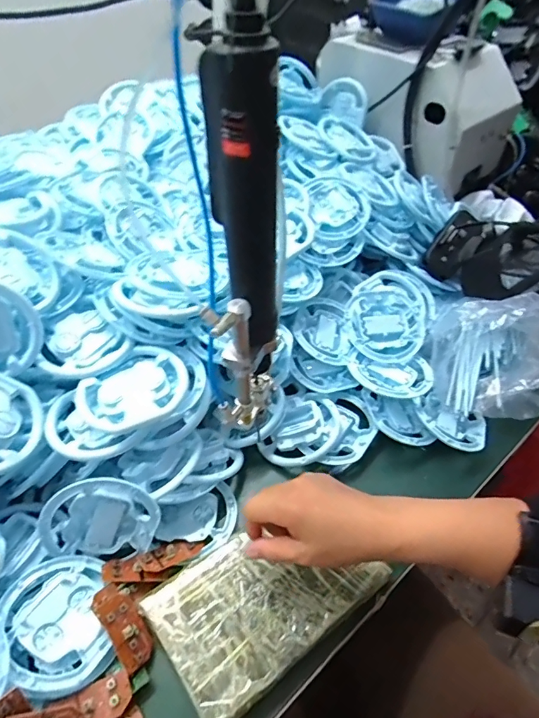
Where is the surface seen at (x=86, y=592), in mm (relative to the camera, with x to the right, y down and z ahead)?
(-165, 213, 404)

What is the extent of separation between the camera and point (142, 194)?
62.6cm

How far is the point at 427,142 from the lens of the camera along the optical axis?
75.8 cm

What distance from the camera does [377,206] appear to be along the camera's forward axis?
67.3cm

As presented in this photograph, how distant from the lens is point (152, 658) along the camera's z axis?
1.254 ft

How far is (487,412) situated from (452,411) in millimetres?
44

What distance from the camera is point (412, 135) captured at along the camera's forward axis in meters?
0.769

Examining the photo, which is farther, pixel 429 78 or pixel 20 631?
pixel 429 78

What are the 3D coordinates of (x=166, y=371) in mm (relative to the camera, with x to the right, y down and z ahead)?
(-105, 14, 465)

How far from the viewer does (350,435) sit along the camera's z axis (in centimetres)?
54.4

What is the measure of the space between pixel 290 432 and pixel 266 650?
22.2 centimetres

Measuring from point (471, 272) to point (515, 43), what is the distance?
0.656 metres

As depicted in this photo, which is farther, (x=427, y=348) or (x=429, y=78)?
(x=429, y=78)

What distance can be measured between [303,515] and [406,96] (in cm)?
69.1

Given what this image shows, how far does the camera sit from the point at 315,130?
2.379 feet

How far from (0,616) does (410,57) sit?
2.862 feet

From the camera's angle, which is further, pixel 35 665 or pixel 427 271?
pixel 427 271

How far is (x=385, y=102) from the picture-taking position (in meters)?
0.756

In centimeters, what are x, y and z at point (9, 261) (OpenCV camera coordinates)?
(-26.5, -9.9, 47.3)

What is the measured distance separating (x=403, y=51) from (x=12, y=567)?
0.857 meters

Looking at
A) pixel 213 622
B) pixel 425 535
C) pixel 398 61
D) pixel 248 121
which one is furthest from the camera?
pixel 398 61

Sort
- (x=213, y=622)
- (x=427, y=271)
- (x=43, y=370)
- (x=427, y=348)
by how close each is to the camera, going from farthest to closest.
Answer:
1. (x=427, y=271)
2. (x=427, y=348)
3. (x=43, y=370)
4. (x=213, y=622)

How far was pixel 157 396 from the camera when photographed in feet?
1.430
